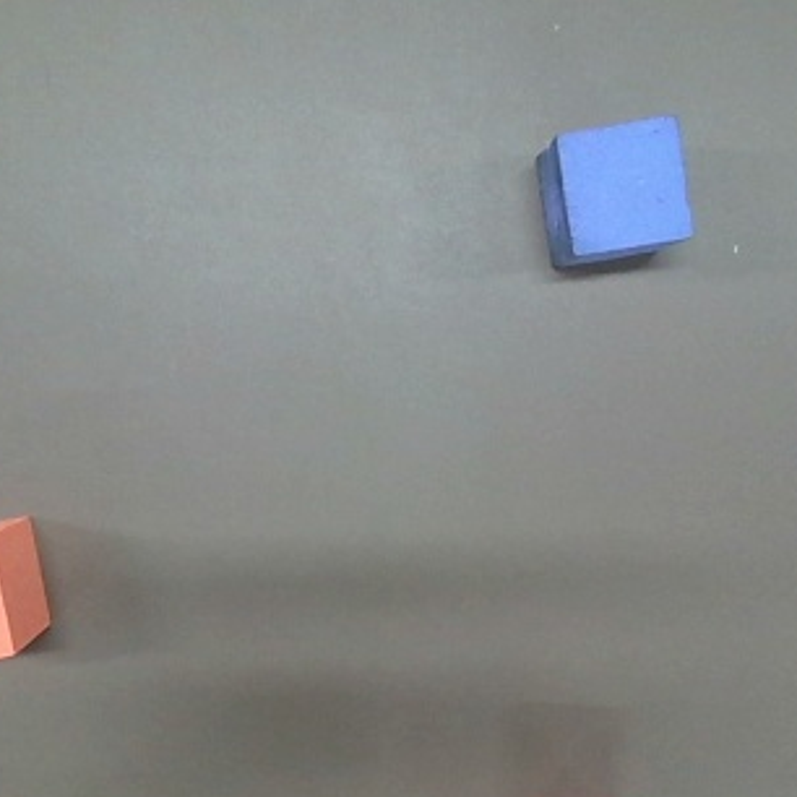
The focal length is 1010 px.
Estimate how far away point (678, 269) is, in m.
0.543
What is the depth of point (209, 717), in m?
0.567
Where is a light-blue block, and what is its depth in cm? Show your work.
Pixel: (613, 183)
Edges: (542, 204), (683, 180)
Size in pixels = √((683 - 542)² + (204 - 180)²) = 143 px
True size ≈ 7.0 cm
Distance = focal length × true size / size in pixels = 1010 × 7.0 / 143 = 49.4 cm
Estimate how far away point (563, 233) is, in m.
0.503
